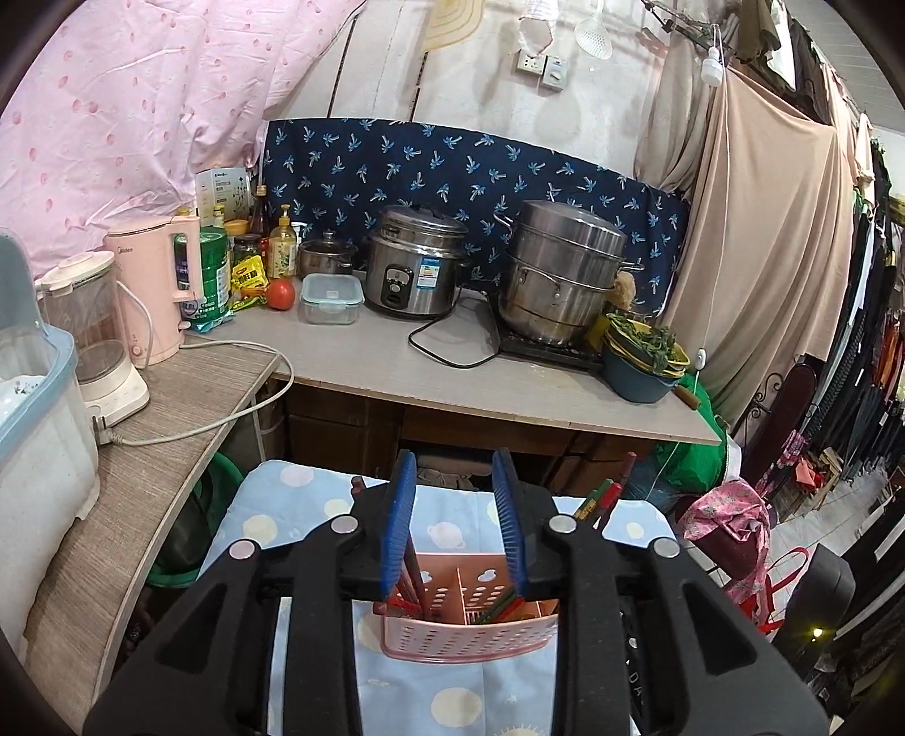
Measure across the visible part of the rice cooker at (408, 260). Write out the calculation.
Actual size ≈ 23.3 cm
Endpoints: (369, 256), (462, 266)
Size in pixels = √((462 − 369)² + (266 − 256)²) = 94 px
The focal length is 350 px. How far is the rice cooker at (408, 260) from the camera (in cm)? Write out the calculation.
Distance = focal length × actual size / size in pixels = 350 × 23.3 / 94 = 86.8 cm
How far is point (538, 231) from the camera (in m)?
0.702
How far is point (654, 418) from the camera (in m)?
0.734
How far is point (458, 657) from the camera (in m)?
0.261
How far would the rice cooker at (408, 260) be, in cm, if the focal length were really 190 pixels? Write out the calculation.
Distance = focal length × actual size / size in pixels = 190 × 23.3 / 94 = 47.1 cm
